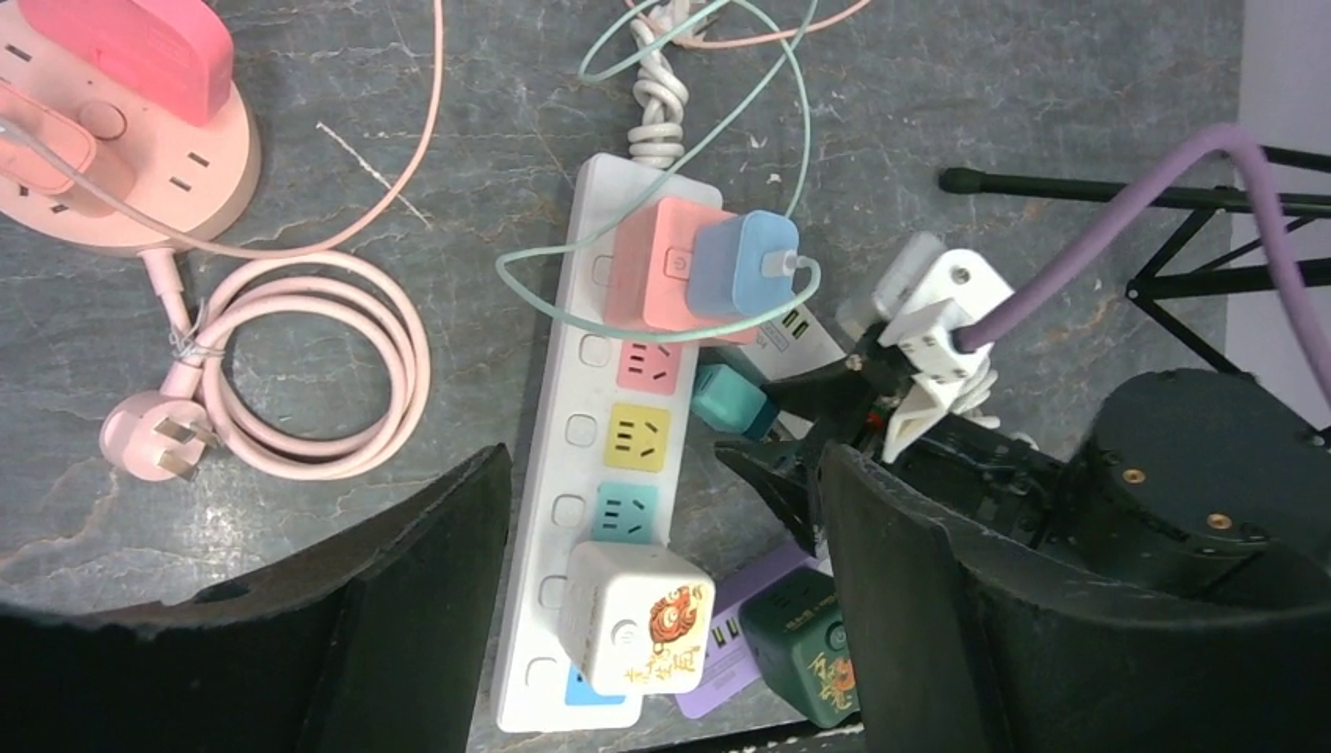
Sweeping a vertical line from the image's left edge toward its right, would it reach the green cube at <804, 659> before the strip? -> no
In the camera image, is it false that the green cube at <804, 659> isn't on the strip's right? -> yes
